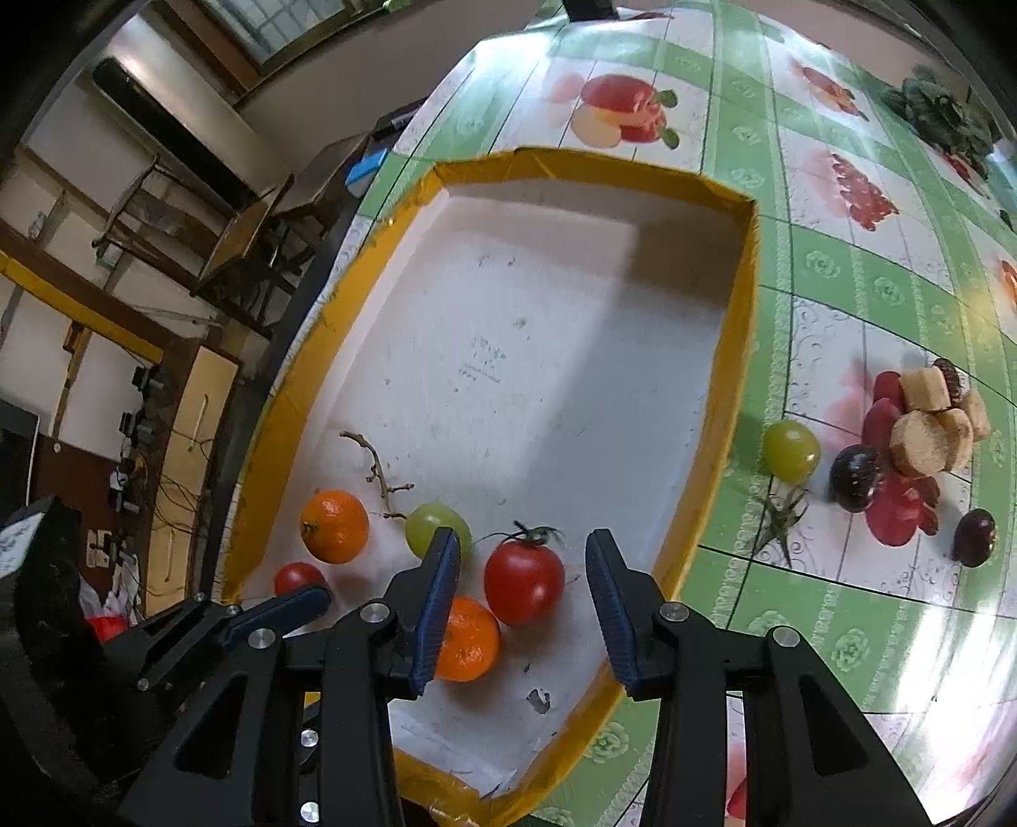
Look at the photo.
If the red stemmed tomato at (x=523, y=582) were picked up and set down at the green grape, which way would it have moved across the image: left or right? Right
Does the red stemmed tomato at (x=523, y=582) span more than 2cm in width? Yes or no? Yes
In the image, should the red stemmed tomato at (x=523, y=582) move up or down to reach the green grape? Up
